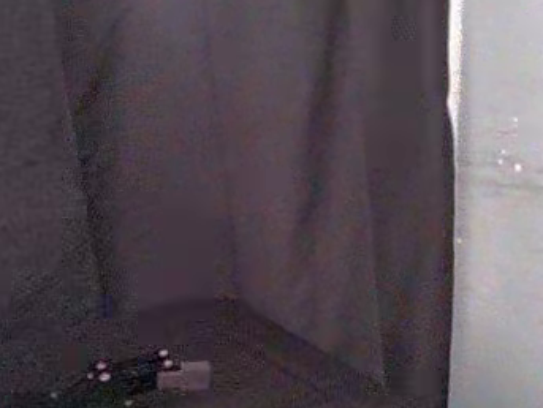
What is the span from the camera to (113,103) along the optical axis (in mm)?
774

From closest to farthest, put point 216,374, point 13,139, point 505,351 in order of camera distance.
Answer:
point 216,374 → point 13,139 → point 505,351

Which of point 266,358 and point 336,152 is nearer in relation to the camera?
point 266,358

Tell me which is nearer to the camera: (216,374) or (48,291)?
(216,374)

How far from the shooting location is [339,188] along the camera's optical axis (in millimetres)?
876

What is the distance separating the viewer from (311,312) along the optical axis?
2.980 feet

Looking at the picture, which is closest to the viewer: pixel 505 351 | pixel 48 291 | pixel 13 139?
pixel 13 139

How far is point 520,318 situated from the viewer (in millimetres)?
821

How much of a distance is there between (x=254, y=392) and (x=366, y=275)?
34.8cm

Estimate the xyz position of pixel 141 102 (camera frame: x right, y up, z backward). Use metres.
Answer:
(-0.162, 0.127, -0.787)

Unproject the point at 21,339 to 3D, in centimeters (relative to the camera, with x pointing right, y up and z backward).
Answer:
(-31.3, -17.0, -76.6)

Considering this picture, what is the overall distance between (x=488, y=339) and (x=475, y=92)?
0.341 meters

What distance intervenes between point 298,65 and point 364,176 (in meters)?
0.177

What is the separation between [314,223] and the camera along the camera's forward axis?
88.2 cm

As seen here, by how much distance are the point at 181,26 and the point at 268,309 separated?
0.405 m

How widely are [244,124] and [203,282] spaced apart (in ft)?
0.752

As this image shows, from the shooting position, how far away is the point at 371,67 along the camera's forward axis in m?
0.839

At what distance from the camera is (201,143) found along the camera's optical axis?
827 millimetres

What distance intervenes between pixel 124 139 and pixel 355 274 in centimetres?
37.6

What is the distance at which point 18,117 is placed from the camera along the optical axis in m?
0.720

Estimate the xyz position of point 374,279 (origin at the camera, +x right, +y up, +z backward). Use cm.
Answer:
(15.0, -11.0, -90.8)

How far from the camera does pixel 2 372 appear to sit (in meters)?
0.688
